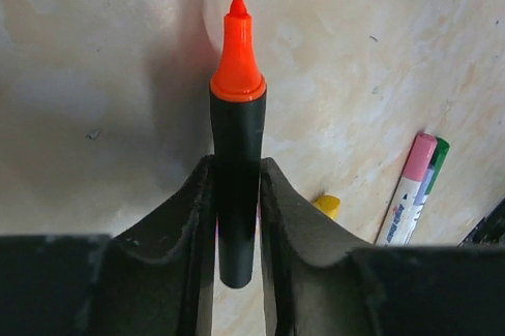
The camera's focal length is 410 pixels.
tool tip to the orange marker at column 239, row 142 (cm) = 3.4
